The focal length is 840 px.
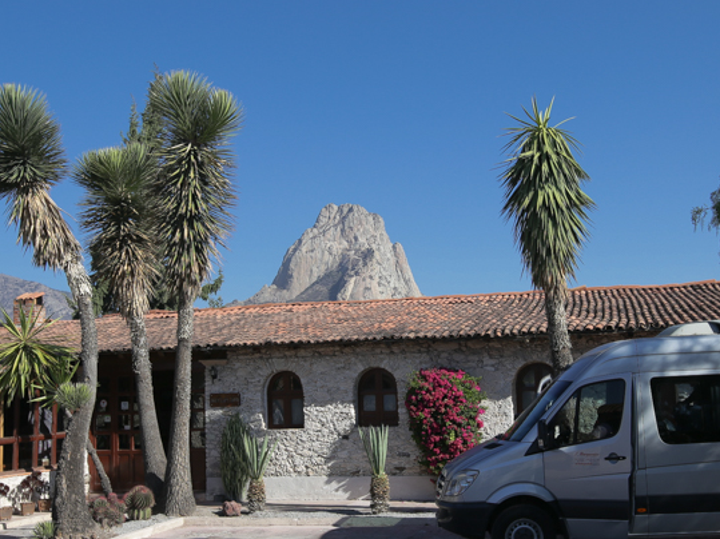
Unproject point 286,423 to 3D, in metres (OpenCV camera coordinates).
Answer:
(-1.44, 3.06, 16.53)

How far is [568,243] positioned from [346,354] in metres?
5.03

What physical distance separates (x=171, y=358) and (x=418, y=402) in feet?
17.9

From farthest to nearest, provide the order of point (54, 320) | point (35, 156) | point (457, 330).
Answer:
point (54, 320), point (457, 330), point (35, 156)

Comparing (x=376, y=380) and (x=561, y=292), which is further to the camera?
(x=376, y=380)

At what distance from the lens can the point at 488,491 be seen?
8979 mm

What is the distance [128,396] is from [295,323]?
3.86 meters

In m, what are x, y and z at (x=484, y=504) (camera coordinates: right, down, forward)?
(1.36, 2.57, 8.96)

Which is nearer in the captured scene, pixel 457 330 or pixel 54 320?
pixel 457 330

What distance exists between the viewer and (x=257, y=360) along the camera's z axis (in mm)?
16562

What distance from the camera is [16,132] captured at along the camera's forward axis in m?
12.7

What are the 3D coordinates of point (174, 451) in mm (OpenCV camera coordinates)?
(-3170, 3138, 14457)

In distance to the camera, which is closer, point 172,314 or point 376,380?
point 376,380

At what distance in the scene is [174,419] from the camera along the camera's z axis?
1486cm

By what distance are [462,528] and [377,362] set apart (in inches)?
279

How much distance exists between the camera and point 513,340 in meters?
15.3

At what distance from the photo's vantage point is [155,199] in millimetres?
14756

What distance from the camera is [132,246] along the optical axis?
1450 centimetres

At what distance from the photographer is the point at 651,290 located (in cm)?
1793

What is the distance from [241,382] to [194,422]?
183cm

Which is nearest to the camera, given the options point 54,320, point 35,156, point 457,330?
point 35,156

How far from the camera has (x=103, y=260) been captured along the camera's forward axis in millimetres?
14690

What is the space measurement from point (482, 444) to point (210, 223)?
275 inches
